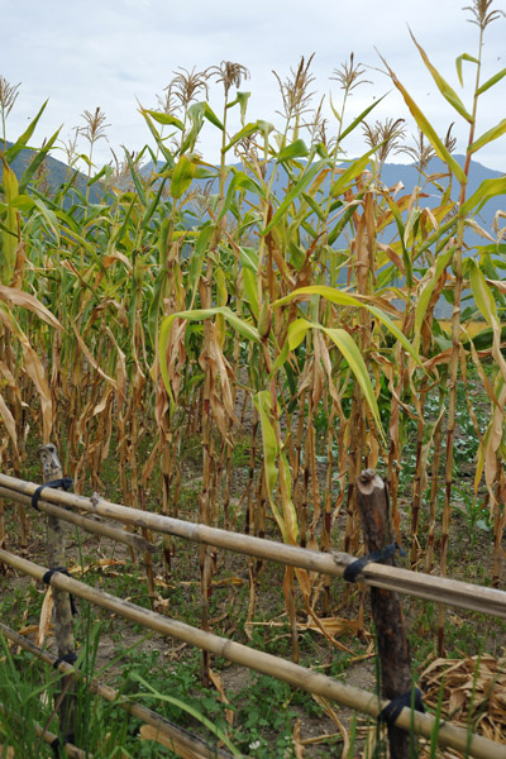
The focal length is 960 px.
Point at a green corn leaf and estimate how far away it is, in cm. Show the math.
Location: (351, 302)
Edge pixels: (294, 290), (419, 356)
Span in pixels = sqrt((419 - 294)**2 + (356 - 290)**2) = 141 px
Actual span ~ 43.0 cm
Distance = focal length * actual span / span in pixels = 960 * 43.0 / 141 = 292.8 cm
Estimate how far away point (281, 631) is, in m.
3.992
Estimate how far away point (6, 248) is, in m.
3.734
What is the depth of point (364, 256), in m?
3.531
